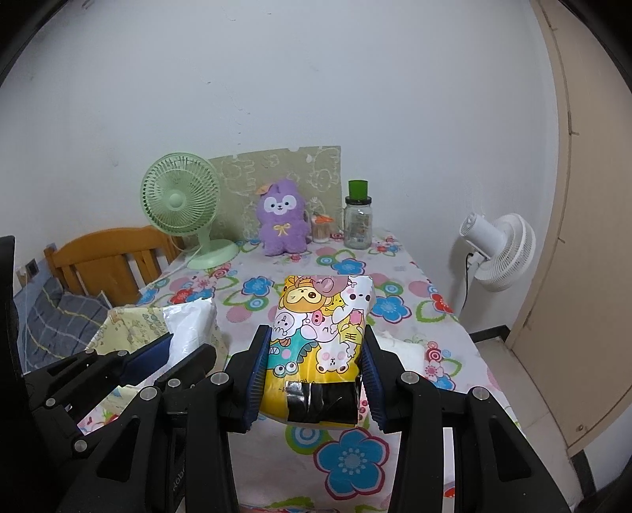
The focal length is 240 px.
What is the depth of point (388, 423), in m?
0.063
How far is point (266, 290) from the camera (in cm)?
51.8
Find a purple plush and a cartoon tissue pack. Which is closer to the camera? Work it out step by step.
Purple plush: pixel (284, 230), depth ≈ 63.9 cm
Cartoon tissue pack: pixel (312, 375), depth ≈ 9.4 cm
Comparison: 9.4 < 63.9
Closer: cartoon tissue pack
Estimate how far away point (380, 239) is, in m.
0.719
